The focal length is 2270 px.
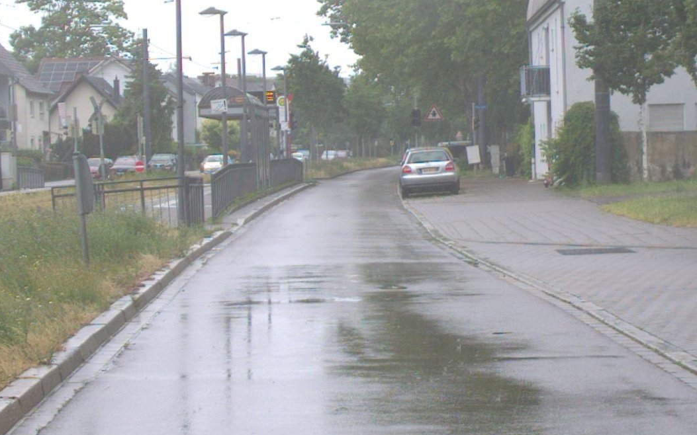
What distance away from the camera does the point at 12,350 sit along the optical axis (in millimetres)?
15121

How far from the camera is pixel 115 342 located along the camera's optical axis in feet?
56.1

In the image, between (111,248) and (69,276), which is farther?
(111,248)

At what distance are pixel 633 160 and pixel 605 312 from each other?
43091mm

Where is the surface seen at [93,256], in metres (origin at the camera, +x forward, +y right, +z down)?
(22.73, -2.56, 0.39)

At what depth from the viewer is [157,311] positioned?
20795mm

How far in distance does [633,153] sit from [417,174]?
24.5ft

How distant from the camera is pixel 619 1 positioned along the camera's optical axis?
5864cm

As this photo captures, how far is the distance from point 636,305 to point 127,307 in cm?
451

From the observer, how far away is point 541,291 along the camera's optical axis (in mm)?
22778

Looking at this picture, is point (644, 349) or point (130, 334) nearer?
point (644, 349)

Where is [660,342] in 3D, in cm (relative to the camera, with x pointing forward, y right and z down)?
(1725, 237, 94)

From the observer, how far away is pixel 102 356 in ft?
52.2

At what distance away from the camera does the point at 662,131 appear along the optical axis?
194 ft

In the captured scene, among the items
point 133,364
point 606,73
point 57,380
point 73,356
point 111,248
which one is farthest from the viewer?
point 606,73

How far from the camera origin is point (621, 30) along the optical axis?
5890 cm

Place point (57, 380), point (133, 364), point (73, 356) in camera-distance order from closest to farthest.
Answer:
point (57, 380) → point (73, 356) → point (133, 364)

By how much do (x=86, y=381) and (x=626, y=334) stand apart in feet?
16.2

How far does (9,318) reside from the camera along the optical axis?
49.8ft

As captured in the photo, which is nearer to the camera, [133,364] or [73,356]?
[73,356]

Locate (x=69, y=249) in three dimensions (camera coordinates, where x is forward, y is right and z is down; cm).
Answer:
(2475, -305, 35)

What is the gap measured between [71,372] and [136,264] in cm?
834

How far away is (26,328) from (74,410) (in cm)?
212
